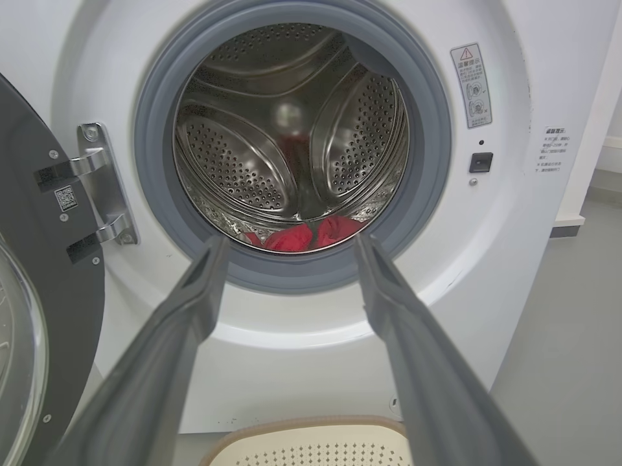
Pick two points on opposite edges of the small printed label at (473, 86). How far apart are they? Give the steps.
True size ≈ 8.1 cm
Edge pixels: (464, 46), (482, 124)
Size in the image = √((482 - 464)² + (124 - 46)²) = 80 px
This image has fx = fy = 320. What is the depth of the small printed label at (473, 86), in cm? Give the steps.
Depth = focal length × true size / size in the image = 320 × 8.1 / 80 = 32.4 cm
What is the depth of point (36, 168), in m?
0.266
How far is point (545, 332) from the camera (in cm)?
73.1
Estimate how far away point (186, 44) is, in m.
0.294
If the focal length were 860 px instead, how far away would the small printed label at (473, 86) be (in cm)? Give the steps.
Depth = focal length × true size / size in the image = 860 × 8.1 / 80 = 87.1 cm
